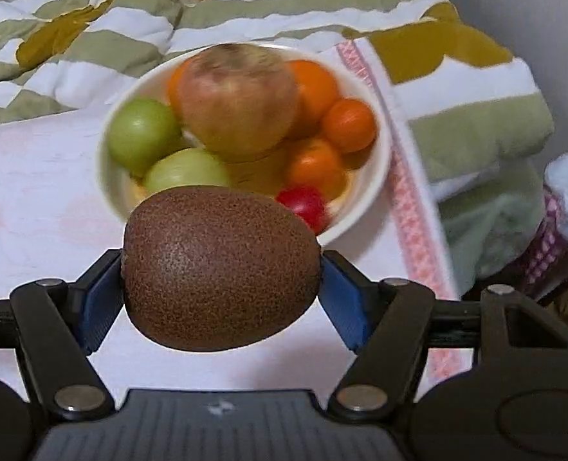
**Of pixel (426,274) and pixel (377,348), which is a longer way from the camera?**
Pixel (426,274) is further.

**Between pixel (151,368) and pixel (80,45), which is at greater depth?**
Probably pixel (80,45).

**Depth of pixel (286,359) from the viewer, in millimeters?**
Maybe 264 mm.

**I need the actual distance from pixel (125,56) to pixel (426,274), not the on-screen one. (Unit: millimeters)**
It comes to 566 mm.

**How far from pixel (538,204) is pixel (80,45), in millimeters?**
About 707 mm apart.

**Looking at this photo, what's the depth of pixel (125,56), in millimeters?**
It's roughly 651 mm from the lens.

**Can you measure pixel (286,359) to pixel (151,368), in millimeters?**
About 77 mm, straight-line.

